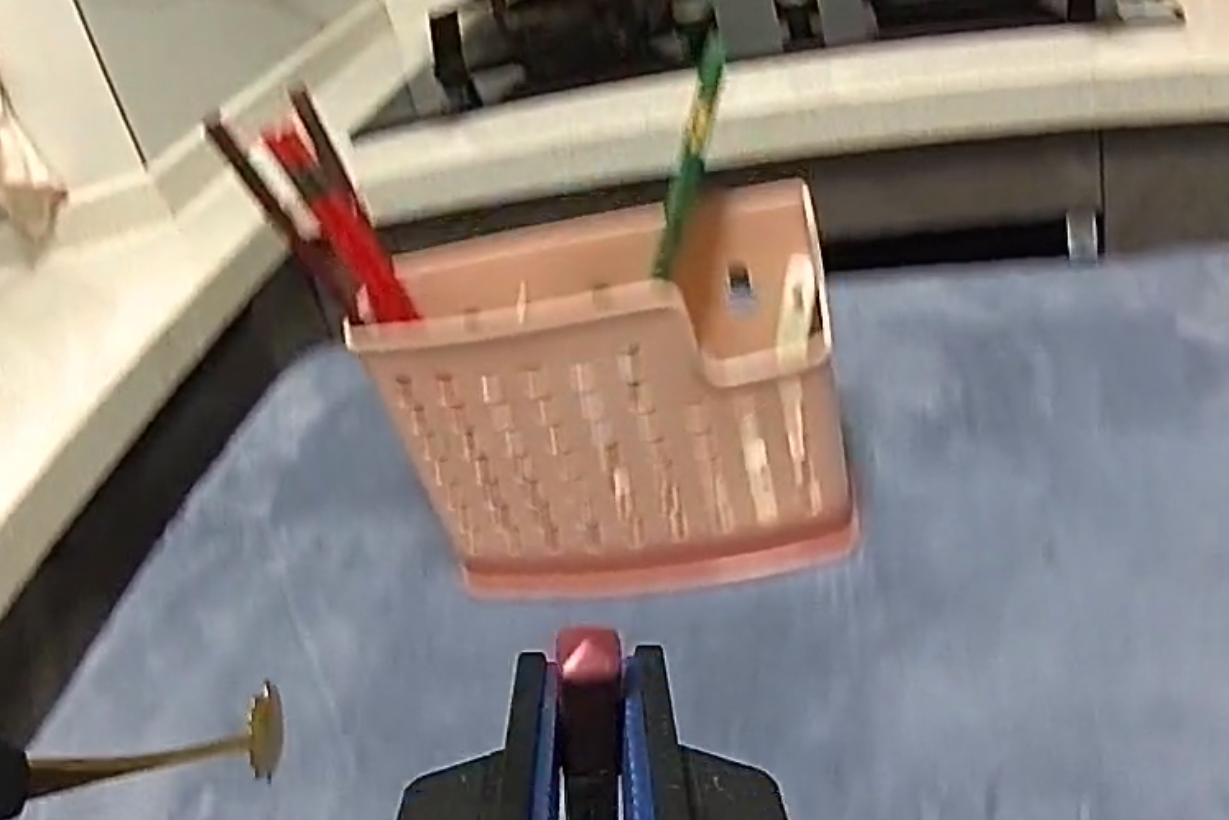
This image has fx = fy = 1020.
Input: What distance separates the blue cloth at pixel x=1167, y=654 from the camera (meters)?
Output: The range from the camera to the blue cloth at pixel x=1167, y=654 is 0.340 meters.
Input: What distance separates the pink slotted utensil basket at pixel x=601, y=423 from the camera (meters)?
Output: The range from the camera to the pink slotted utensil basket at pixel x=601, y=423 is 0.398 meters.
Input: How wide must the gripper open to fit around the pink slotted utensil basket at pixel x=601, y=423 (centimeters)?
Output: Width-wise, the pink slotted utensil basket at pixel x=601, y=423 comes in at 17.6 centimeters.
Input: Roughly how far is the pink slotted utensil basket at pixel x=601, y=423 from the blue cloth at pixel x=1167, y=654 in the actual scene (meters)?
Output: The segment joining the pink slotted utensil basket at pixel x=601, y=423 and the blue cloth at pixel x=1167, y=654 has a length of 0.241 meters.
